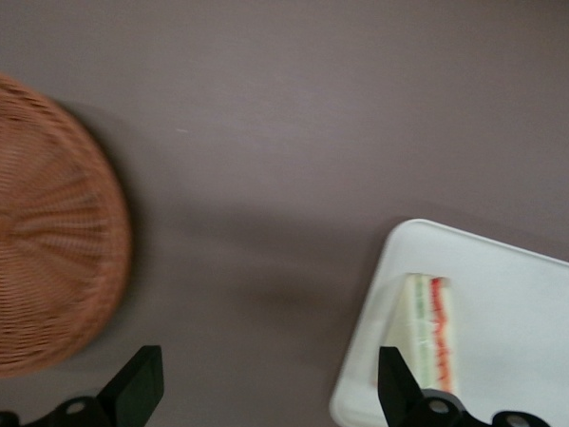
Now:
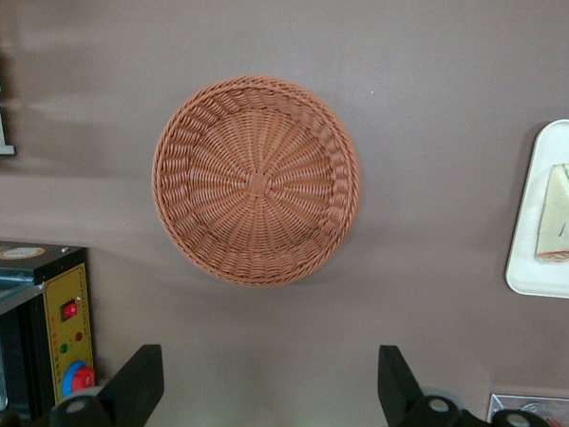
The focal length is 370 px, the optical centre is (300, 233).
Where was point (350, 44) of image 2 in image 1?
[157, 58]
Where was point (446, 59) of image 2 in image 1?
[287, 108]
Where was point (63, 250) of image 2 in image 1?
out of view
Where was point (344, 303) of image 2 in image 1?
hidden
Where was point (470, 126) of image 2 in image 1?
[309, 202]
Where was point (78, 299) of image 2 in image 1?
out of view
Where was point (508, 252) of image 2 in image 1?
[340, 371]
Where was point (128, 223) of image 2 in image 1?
out of view
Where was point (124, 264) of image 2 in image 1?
out of view
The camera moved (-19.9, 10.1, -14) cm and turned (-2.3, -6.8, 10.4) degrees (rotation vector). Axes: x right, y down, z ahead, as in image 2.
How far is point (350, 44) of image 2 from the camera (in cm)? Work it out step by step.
Match in image 1: (157, 58)
Lens distortion: small
Without the rotation = (157, 58) rotated by (2.3, 6.8, -10.4) degrees = (174, 72)
Shift in x = 174 − 350 = -176 px
Pixels from centre = 174 − 300 = -126 px
Depth = (focal length × move right − pixels from centre × move ahead) ÷ shift = (370 × (-19.9) − (-126) × (-14)) ÷ (-176) = (-7363 − 1764) ÷ (-176) = -9127 ÷ (-176) = 51.9 cm
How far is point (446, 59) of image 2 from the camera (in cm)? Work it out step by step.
Match in image 1: (287, 108)
Lens distortion: small
Without the rotation = (287, 108) rotated by (2.3, 6.8, -10.4) degrees = (307, 92)
Shift in x = 307 − 446 = -139 px
Pixels from centre = 307 − 300 = 7 px
Depth = (focal length × move right − pixels from centre × move ahead) ÷ shift = (370 × (-19.9) − 7 × (-14)) ÷ (-139) = (-7363 − (-98)) ÷ (-139) = -7265 ÷ (-139) = 52.3 cm
